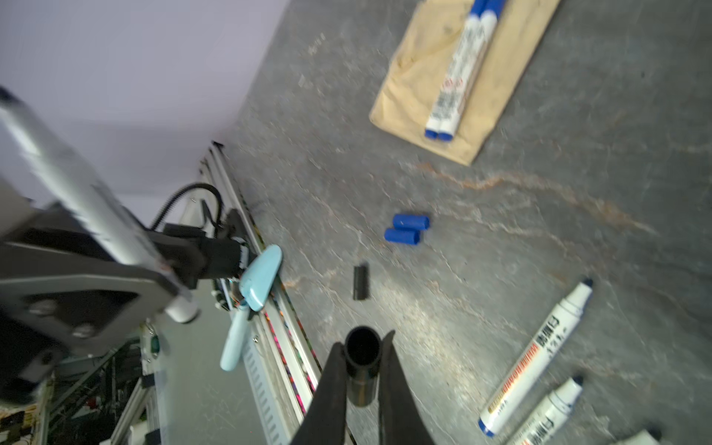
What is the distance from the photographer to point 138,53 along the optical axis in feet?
1.45

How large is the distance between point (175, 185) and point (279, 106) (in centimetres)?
37.9

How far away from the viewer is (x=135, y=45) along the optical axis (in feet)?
1.42

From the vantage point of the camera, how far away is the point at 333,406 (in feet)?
0.20

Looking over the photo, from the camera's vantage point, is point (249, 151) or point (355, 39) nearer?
point (355, 39)

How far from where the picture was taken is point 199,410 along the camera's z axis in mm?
460

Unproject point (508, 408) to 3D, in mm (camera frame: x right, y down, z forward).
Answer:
(102, 126, 173)

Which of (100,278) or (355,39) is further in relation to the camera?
(355,39)

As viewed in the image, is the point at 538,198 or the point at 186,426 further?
the point at 186,426

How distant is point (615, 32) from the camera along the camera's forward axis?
0.17 m

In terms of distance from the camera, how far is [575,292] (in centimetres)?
16.3

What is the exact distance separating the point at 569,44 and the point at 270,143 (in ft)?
1.33

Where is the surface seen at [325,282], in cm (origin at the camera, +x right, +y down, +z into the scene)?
(-4.5, 8.1, 31.4)

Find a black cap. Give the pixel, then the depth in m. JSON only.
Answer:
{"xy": [362, 372], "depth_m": 0.081}

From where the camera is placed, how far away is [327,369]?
7.5 cm

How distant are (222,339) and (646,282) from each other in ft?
1.78

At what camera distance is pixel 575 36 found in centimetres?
18.9

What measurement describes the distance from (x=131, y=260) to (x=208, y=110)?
545mm
